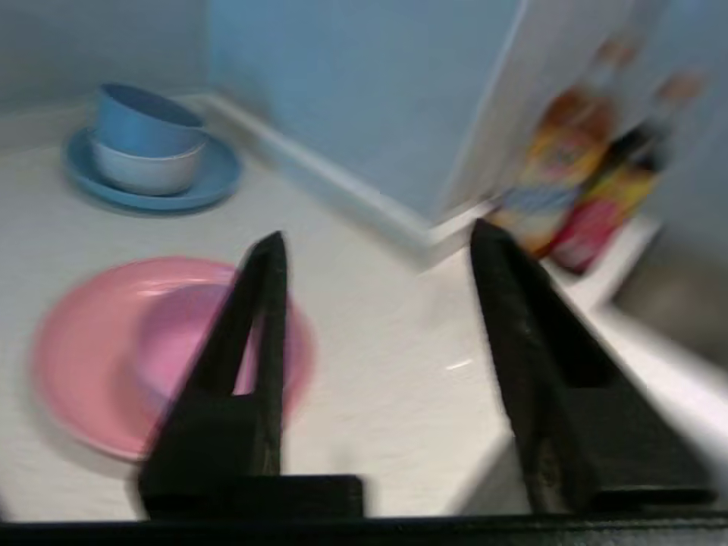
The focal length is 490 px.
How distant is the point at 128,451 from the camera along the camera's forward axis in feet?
1.036

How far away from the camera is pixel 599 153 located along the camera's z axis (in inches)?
24.07

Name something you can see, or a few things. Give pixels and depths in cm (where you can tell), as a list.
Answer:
- pink plate (89, 364)
- blue plate (210, 178)
- pink bowl (180, 334): 39.2 cm

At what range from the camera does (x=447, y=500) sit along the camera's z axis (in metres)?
0.363

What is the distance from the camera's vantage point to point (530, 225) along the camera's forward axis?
660 mm

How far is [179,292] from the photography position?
38.6 centimetres
